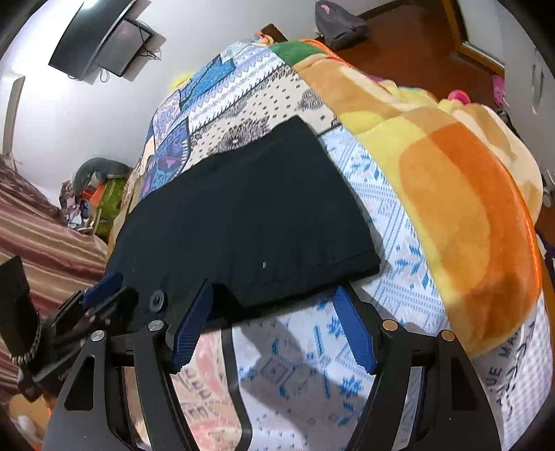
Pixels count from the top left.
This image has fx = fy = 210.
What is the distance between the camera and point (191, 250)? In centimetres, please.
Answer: around 15.8 centimetres
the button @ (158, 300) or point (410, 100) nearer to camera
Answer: the button @ (158, 300)
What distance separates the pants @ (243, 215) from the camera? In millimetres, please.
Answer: around 155 millimetres
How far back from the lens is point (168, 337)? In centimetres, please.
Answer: around 6.9 centimetres
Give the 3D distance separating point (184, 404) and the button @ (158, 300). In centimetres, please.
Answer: around 8.3 centimetres
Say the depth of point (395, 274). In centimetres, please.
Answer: around 10.7 centimetres
